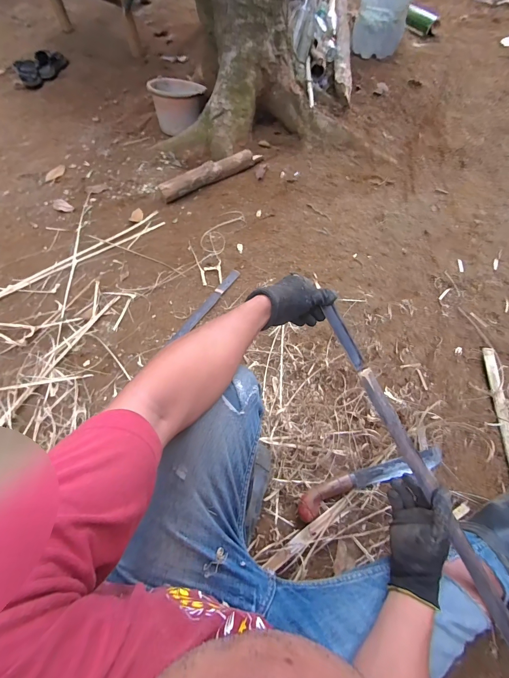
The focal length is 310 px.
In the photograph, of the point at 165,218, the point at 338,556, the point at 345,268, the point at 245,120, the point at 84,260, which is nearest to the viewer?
the point at 338,556

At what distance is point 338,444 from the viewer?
0.730m

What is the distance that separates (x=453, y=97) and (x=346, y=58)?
1.764 ft

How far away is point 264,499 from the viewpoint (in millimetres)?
699

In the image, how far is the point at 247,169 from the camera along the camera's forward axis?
1.361m

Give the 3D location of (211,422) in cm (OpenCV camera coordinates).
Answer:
(-5.3, 10.3, 39.1)

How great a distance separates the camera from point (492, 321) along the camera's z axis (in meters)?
0.862

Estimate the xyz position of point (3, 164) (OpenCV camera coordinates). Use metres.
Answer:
(-1.158, -0.808, 1.454)

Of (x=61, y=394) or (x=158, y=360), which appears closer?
(x=158, y=360)

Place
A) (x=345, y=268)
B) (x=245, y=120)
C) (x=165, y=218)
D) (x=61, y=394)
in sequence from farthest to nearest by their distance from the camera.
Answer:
(x=245, y=120) > (x=165, y=218) > (x=345, y=268) > (x=61, y=394)

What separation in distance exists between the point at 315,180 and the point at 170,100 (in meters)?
0.868

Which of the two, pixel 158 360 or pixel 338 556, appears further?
pixel 338 556

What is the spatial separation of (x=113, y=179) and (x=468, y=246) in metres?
1.439

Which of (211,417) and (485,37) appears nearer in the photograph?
(211,417)

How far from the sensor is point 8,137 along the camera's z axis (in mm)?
1533

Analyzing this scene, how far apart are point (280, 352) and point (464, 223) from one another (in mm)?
792

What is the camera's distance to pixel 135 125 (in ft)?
5.405

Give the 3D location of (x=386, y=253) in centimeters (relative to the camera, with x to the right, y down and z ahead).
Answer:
(42.3, -27.4, 100.9)

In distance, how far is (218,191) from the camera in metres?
1.304

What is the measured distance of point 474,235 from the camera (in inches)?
40.70

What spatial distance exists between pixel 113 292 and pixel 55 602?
0.991 m

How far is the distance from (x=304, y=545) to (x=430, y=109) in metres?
1.791

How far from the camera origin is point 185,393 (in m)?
0.328
